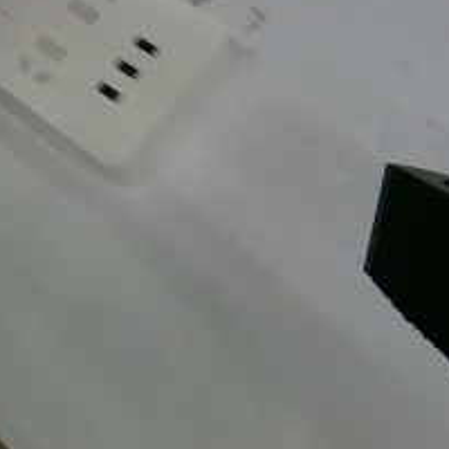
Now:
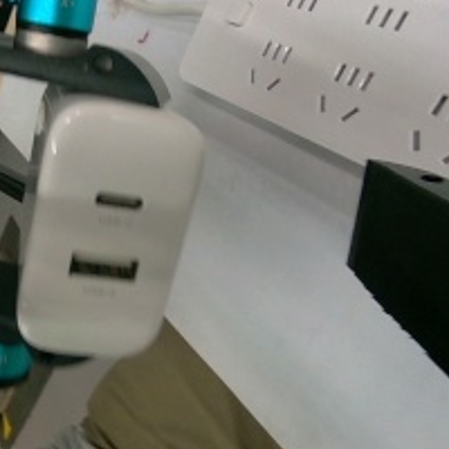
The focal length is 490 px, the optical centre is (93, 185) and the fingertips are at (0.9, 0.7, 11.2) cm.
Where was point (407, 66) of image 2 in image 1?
[30, 13]
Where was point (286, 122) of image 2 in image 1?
out of view
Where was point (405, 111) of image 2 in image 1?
[22, 43]
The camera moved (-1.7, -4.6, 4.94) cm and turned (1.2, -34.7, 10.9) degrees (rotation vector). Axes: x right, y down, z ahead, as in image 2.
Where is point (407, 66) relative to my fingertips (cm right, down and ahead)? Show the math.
Match in image 1: (30, 13)
Lens distortion: small
Corrected for the turn = (30, 13) rotated by (-1.2, 34.7, -10.9) degrees = (308, -5)
Shift in x = 308 - 407 = -99 px
Pixels from centre = 308 - 93 = 215 px
Depth = (focal length * move right - pixels from centre * move ahead) / shift = (490 * (-1.7) - 215 * 4.94) / (-99) = (-833 - 1062.1) / (-99) = -1895.1 / (-99) = 19.1 cm
Right of the camera: about 12.4 cm
Down from the camera: about -4.7 cm
From the fingertips = (right, down, depth) - fingertips = (12.4, -4.7, 19.1) - (0.9, 0.7, 11.2) = (11.5, -5.4, 7.9) cm
Is that point where the fingertips would close? no
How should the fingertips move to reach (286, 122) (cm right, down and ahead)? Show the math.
Match in image 1: out of view, so can't triangulate
Estimated depth: about 22.2 cm
Right of the camera = (x - centre x) * depth / focal length = (286 - 93) * 22.2 / 490 = 8.7 cm
Down from the camera = (y - centre y) * depth / focal length = (122 - 185) * 22.2 / 490 = -2.9 cm
From the fingertips = (right, down, depth) - fingertips = (8.7, -2.9, 22.2) - (0.9, 0.7, 11.2) = (7.8, -3.6, 11.0) cm
Is that point where the fingertips would close? no
